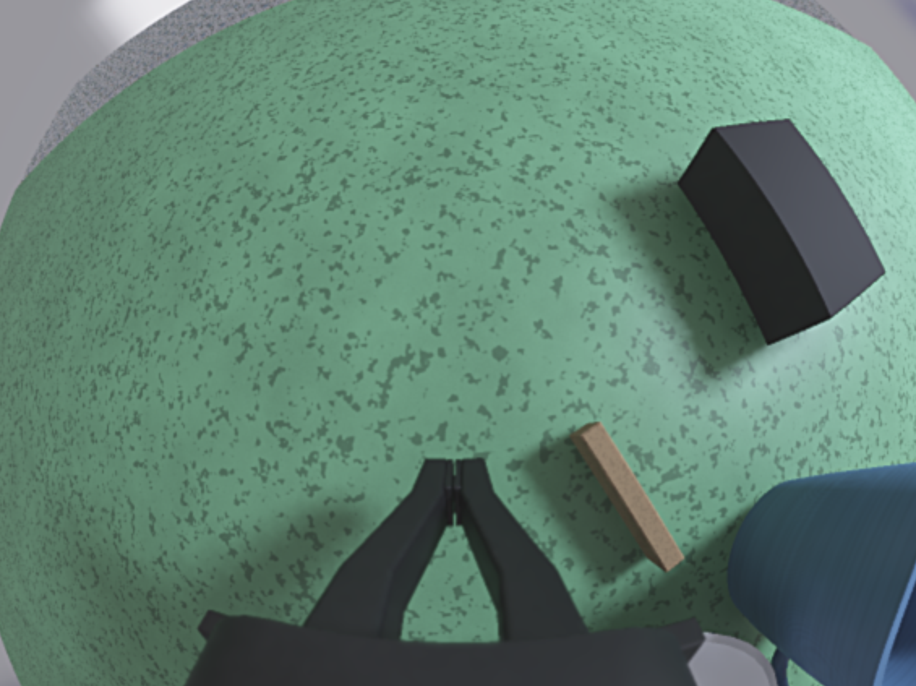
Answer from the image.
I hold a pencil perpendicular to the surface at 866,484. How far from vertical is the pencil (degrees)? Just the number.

86

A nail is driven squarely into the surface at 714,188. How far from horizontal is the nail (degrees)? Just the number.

0

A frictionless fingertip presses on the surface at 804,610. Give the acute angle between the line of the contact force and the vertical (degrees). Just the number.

87

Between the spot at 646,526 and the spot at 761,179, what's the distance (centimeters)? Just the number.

16

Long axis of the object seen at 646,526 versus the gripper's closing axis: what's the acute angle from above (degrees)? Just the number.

59

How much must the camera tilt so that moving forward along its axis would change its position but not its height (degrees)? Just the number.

75

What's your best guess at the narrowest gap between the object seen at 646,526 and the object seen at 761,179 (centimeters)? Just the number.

10

